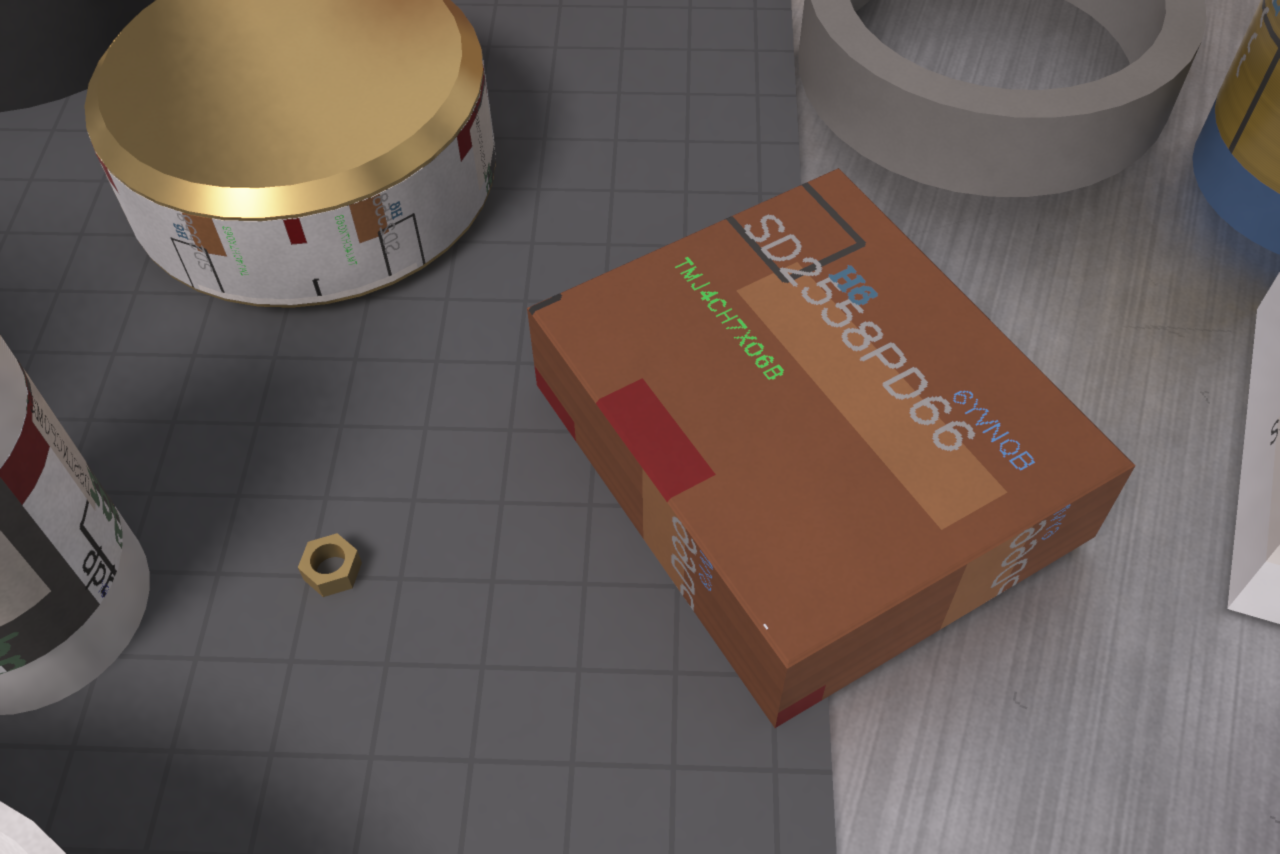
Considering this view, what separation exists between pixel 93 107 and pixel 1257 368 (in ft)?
0.814

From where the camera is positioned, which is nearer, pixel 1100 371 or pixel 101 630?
pixel 101 630

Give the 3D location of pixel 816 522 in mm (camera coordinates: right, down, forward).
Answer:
(30, 16, 211)

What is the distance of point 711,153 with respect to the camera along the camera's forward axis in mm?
301

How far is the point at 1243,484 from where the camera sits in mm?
245

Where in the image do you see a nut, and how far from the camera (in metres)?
[324, 552], 0.235 metres

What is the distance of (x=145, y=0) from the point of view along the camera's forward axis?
0.318 metres

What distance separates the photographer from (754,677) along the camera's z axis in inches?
8.42

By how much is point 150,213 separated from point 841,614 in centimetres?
16.1

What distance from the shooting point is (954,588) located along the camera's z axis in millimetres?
213

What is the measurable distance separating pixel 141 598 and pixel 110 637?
1.0 cm

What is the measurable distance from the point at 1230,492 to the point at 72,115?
28.0 centimetres

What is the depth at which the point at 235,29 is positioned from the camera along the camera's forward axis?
27.4 cm

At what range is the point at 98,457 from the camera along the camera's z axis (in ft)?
0.825

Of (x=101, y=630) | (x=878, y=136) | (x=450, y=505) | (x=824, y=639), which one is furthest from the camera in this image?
(x=878, y=136)

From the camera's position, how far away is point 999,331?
234 millimetres

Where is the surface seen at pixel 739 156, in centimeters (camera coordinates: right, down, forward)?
(2.4, -6.5, 30.0)

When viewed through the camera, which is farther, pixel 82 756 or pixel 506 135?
pixel 506 135
